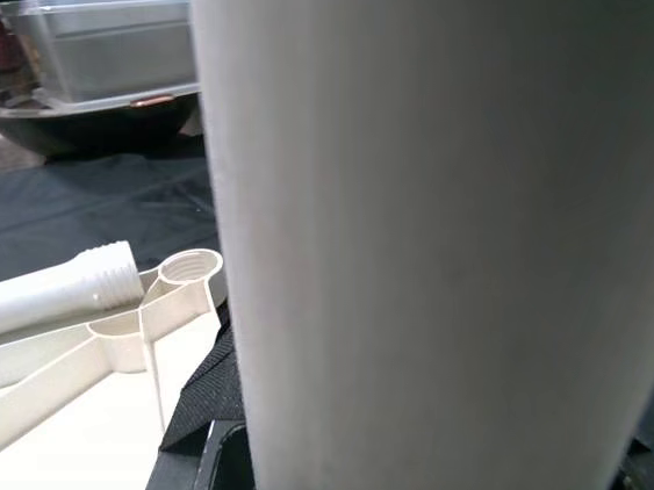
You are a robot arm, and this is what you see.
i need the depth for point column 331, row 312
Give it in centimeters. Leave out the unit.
5.0

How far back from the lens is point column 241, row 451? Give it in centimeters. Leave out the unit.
6.4

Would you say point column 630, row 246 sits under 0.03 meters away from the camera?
Nope.

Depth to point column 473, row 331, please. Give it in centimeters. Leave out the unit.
4.6

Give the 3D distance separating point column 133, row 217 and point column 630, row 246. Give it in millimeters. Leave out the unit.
452

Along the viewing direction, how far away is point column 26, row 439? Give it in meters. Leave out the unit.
0.230

